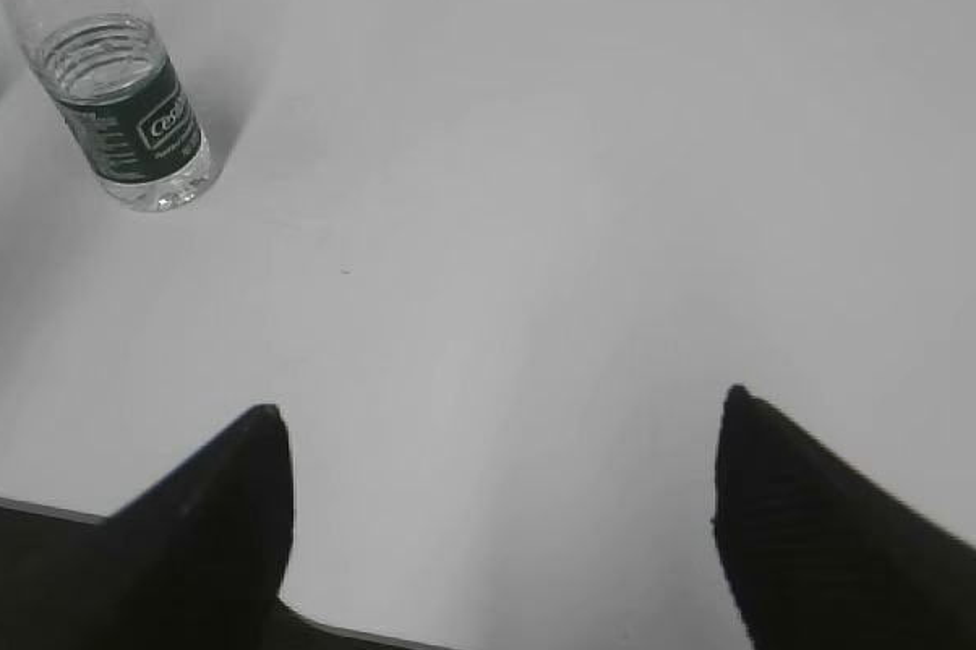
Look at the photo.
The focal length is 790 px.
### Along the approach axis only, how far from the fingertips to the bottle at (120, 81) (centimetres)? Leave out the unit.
27.5

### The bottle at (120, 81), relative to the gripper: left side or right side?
left

